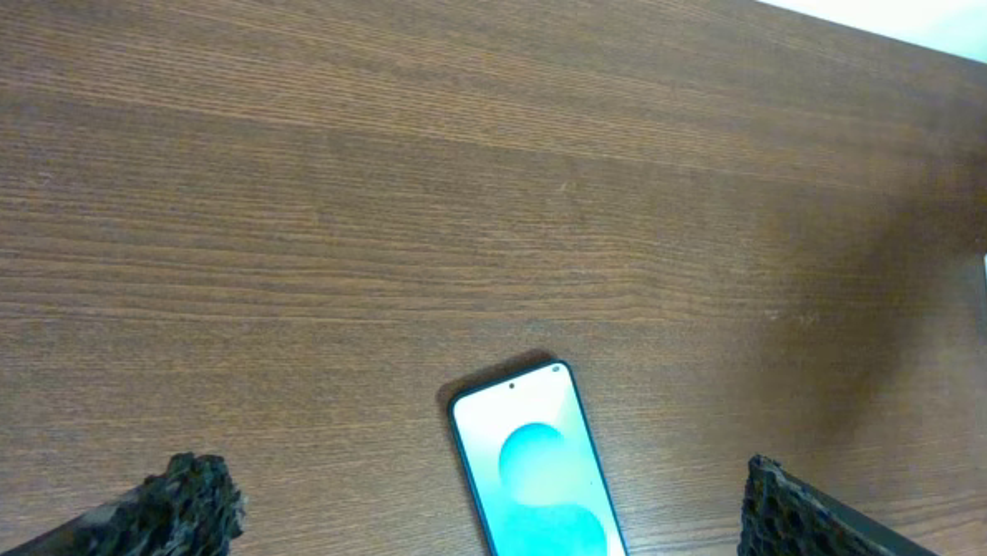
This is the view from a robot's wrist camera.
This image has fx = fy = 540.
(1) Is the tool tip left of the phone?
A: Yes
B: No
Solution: A
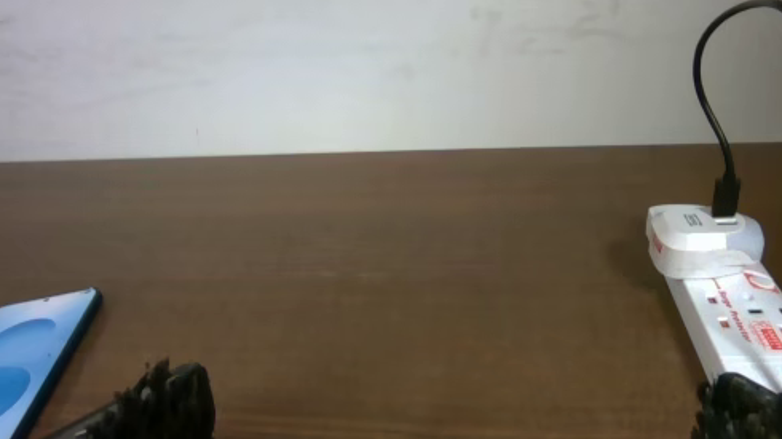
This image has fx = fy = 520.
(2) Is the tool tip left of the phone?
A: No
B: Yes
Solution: A
